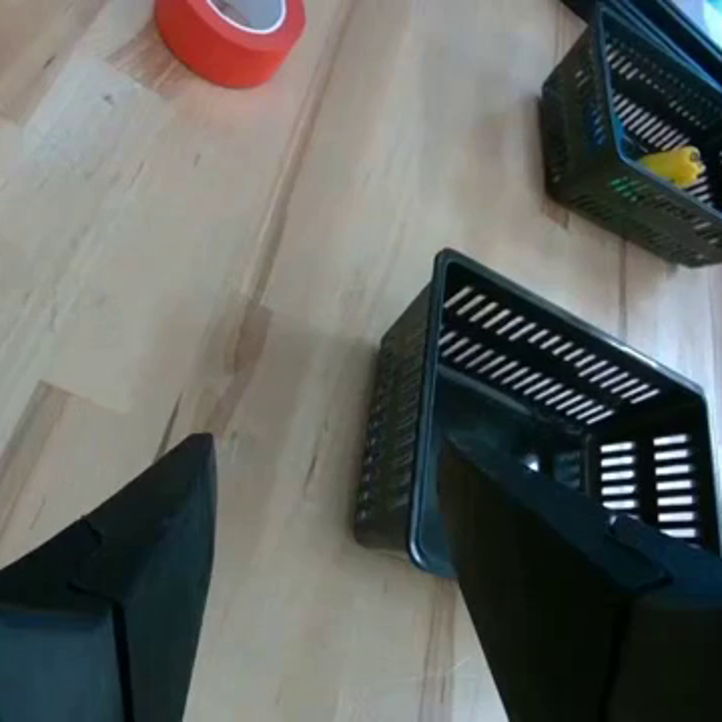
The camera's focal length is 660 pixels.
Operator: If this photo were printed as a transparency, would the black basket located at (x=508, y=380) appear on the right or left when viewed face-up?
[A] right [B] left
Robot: A
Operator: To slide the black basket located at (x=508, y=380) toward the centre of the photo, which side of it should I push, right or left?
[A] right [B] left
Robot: A
